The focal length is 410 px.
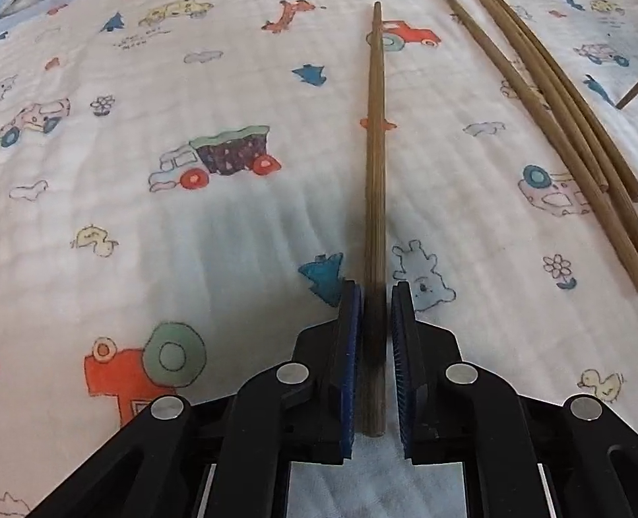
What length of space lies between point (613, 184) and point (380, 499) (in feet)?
0.54

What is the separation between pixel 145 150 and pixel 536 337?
0.557ft

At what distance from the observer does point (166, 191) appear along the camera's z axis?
151mm

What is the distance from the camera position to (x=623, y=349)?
0.389 feet

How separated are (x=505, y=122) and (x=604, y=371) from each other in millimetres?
124

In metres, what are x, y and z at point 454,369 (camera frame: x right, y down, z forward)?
(0.027, 0.023, 0.079)

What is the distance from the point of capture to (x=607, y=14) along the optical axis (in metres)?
0.25

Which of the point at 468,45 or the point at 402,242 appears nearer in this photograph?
the point at 402,242

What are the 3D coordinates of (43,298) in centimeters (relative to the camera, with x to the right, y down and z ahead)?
(-10.3, 1.9, 12.7)

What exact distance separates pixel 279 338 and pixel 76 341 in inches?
2.82

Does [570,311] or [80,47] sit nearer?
[570,311]

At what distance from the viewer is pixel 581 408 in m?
0.06

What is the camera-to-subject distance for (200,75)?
184mm

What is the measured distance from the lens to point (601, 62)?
20.9cm

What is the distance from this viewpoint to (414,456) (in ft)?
0.23

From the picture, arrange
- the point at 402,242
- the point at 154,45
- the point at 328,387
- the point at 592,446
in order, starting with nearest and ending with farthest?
the point at 592,446, the point at 328,387, the point at 402,242, the point at 154,45

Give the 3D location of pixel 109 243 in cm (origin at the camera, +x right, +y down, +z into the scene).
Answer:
(-7.9, -0.3, 13.9)

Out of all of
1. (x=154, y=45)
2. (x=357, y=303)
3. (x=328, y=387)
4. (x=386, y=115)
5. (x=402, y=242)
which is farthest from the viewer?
(x=154, y=45)

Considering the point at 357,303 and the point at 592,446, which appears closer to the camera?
the point at 592,446

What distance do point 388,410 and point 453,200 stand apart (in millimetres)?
83

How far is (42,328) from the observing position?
12.2 centimetres

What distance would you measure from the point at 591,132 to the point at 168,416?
0.21 metres

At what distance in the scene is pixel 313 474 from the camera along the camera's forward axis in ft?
0.35
